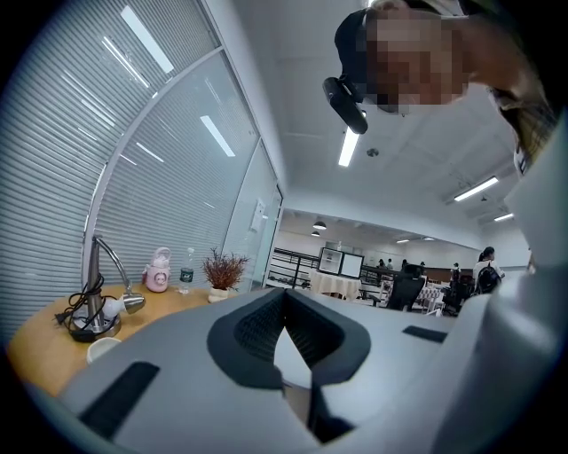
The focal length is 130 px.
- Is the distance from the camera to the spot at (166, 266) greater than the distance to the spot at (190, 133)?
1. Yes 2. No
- 2
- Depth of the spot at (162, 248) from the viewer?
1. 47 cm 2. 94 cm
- 1
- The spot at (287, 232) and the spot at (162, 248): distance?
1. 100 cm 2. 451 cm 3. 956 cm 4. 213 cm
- 2
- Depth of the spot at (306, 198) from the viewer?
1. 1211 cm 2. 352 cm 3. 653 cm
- 2
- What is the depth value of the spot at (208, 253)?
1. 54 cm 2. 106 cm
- 2
